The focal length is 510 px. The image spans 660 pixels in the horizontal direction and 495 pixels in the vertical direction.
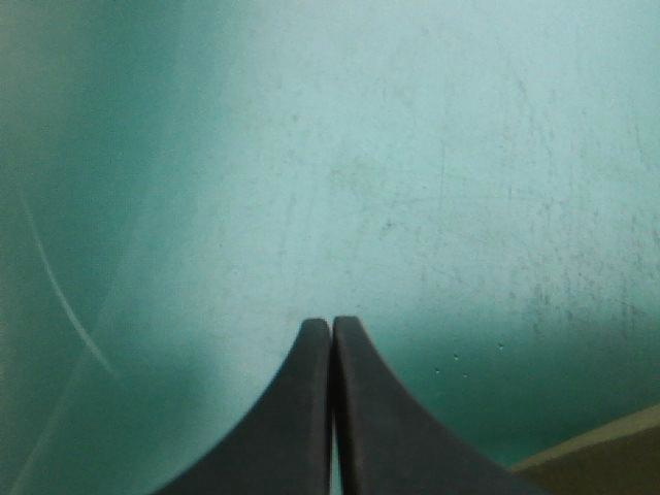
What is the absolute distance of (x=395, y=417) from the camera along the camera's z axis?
76 millimetres

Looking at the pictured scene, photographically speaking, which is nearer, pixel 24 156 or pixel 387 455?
pixel 387 455

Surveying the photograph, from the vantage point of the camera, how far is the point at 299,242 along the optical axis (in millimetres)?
270

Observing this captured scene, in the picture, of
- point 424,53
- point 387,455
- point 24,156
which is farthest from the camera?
point 424,53

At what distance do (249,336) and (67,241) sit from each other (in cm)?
9.4

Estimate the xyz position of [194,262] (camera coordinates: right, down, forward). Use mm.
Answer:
(-64, 20, 249)

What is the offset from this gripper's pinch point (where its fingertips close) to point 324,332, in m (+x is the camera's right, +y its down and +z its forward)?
(-0.002, -0.008, -0.013)

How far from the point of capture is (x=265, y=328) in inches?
9.95

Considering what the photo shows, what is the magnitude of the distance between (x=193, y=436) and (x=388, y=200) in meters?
0.159

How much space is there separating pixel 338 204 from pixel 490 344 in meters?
0.116

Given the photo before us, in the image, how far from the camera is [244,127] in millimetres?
276

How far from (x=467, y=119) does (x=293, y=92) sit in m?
0.117

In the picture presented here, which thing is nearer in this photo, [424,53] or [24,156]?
[24,156]

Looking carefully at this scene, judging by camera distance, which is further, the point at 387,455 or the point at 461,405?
the point at 461,405

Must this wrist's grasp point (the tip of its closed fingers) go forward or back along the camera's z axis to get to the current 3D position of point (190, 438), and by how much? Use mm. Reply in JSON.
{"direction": "forward", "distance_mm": 109}

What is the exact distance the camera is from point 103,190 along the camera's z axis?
0.798ft

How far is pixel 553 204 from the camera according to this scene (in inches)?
12.81

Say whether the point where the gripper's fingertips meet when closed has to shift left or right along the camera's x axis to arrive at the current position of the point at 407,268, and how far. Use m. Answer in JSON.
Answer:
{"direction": "right", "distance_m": 0.045}

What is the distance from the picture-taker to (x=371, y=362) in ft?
0.307

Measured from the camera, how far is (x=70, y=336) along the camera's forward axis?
223 millimetres

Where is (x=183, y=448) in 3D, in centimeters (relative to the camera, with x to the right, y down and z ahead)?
(-6.3, 10.0, 22.7)

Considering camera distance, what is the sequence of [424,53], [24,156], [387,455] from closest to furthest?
[387,455]
[24,156]
[424,53]

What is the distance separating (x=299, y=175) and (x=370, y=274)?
6.7 cm

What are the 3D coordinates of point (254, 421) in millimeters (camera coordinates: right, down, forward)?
(-11, 30, 77)

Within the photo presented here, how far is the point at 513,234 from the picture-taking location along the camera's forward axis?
12.28 inches

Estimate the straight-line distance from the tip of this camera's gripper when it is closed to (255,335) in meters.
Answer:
0.137

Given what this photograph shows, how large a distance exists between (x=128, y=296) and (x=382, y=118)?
0.174 metres
